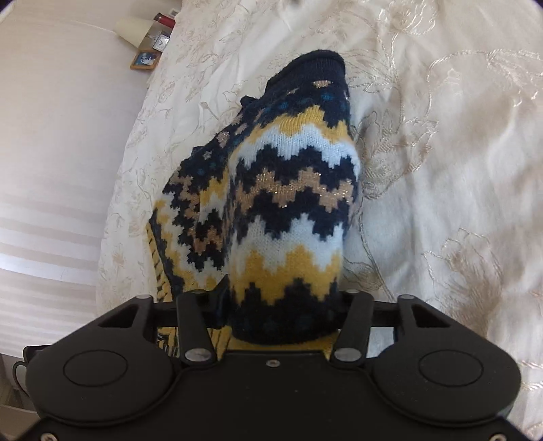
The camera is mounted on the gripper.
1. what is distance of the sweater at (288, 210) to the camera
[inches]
4.1in.
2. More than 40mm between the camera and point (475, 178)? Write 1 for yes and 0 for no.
1
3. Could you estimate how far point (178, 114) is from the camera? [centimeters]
38.7cm.
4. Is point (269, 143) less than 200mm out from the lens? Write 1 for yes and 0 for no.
1
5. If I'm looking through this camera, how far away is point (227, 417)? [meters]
0.038m.
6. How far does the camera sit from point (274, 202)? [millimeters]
105mm.
